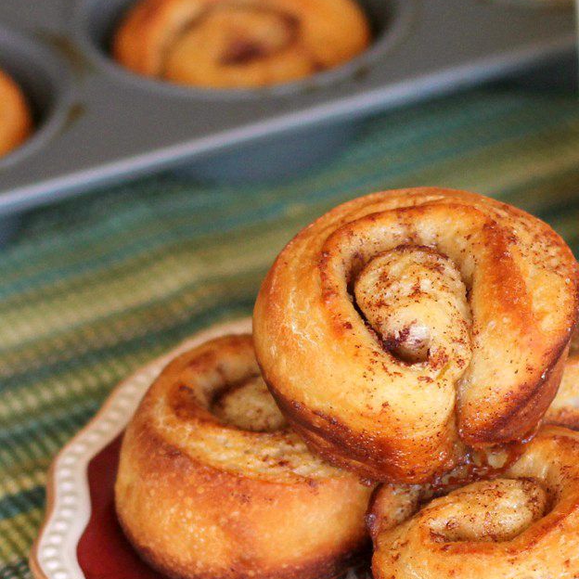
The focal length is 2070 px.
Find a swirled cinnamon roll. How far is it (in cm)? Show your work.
Position in the image: (415, 329)
Endpoints: (266, 378), (578, 277)
Size in pixels = sqrt((578 - 266)**2 + (378 - 277)**2) = 328 px
Physical size ~ 5.5 cm
Distance = focal length * physical size / size in pixels = 2070 * 5.5 / 328 = 34.7 cm
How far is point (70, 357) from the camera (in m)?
0.470
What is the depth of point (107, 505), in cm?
38.3
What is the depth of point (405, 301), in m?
0.342
